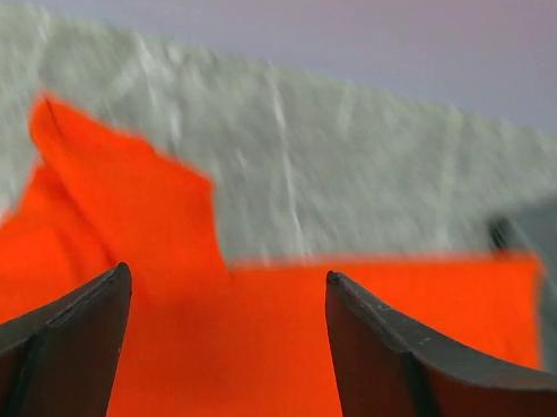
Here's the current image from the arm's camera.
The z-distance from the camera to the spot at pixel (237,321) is 35.1 cm.
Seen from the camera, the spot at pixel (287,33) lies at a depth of 37.2 cm.
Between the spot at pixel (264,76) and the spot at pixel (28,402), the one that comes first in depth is the spot at pixel (28,402).
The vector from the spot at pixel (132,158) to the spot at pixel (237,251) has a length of 11.2 cm.
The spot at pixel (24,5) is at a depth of 31.4 cm.
